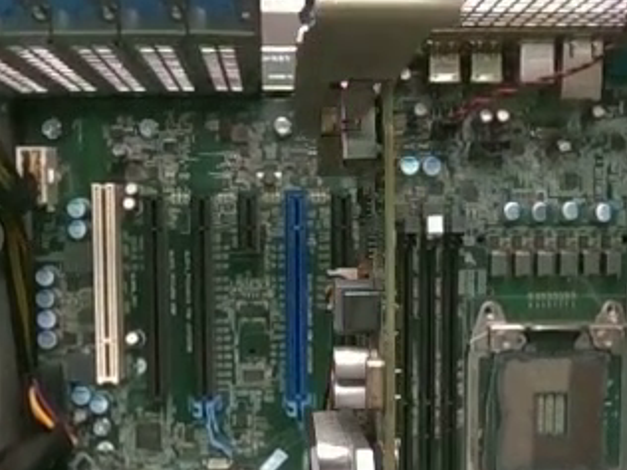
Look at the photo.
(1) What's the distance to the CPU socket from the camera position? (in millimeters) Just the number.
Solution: 351
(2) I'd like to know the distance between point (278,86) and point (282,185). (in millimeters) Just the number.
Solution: 44
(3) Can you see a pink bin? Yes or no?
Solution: no
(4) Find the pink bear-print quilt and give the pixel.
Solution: no pink bear-print quilt in this image
